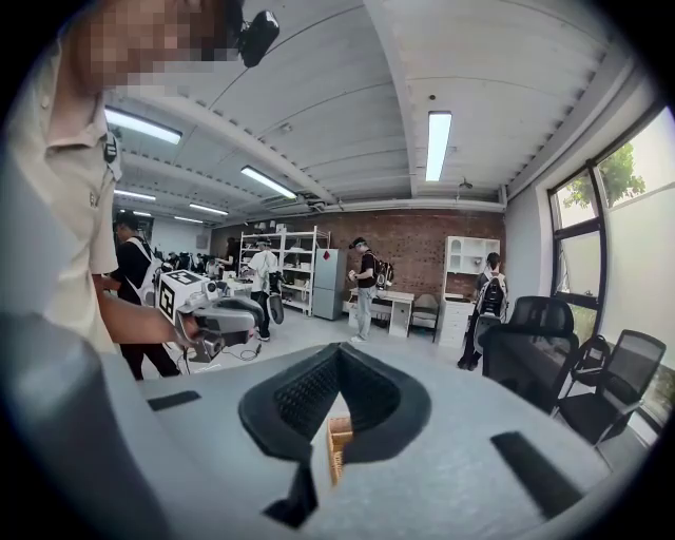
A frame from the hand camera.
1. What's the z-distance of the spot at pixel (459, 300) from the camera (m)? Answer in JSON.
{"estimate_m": 2.310}
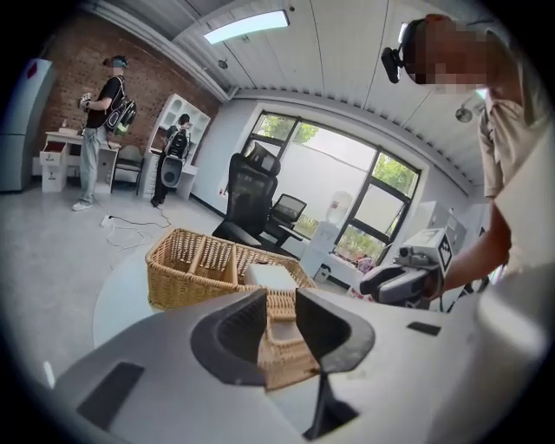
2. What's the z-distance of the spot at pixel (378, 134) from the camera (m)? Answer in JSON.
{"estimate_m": 1.652}
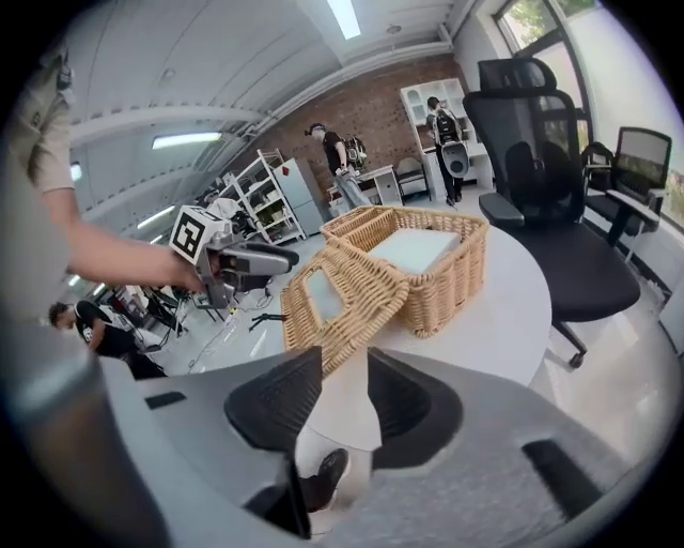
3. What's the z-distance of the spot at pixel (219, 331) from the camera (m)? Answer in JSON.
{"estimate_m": 1.733}
